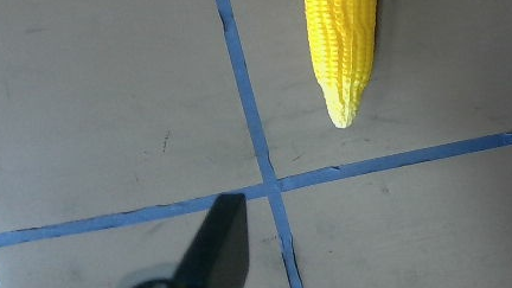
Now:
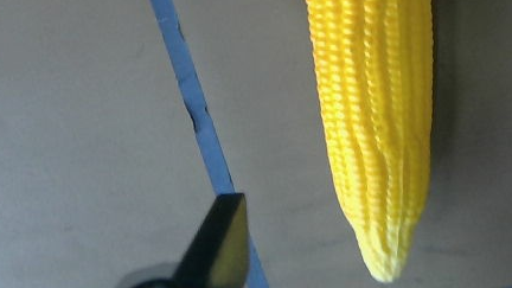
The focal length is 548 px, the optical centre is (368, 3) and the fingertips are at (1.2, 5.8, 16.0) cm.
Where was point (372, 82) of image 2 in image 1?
out of view
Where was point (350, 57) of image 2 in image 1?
out of view
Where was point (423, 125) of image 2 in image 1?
[367, 19]
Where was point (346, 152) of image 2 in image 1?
[318, 32]
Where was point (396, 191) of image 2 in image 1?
[348, 58]
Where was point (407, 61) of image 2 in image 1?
out of view
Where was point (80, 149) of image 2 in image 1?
[146, 40]
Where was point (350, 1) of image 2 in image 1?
out of view
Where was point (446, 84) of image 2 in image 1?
[389, 6]
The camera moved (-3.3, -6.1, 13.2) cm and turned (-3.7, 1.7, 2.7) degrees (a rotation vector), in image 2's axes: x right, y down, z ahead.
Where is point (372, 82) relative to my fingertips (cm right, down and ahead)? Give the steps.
Same point in image 1: out of view, so can't triangulate
Depth ≈ 21.0 cm
Right of the camera = (x - centre x) × depth / focal length = (372 - 368) × 21.0 / 548 = 0.2 cm
Down from the camera = (y - centre y) × depth / focal length = (82 - 3) × 21.0 / 548 = 3.0 cm
From the fingertips = (right, down, depth) - fingertips = (0.2, 3.0, 21.0) - (1.2, 5.8, 16.0) = (-1.0, -2.8, 5.0) cm
Would the fingertips close on that exact spot? no
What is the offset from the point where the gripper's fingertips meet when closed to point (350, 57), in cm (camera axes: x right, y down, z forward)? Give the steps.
Same point in image 1: out of view, so can't triangulate
Depth ≈ 20.8 cm
Right of the camera = (x - centre x) × depth / focal length = (350 - 368) × 20.8 / 548 = -0.7 cm
Down from the camera = (y - centre y) × depth / focal length = (57 - 3) × 20.8 / 548 = 2.0 cm
From the fingertips = (right, down, depth) - fingertips = (-0.7, 2.0, 20.8) - (1.2, 5.8, 16.0) = (-1.9, -3.8, 4.8) cm
Would the fingertips close on that exact spot? no
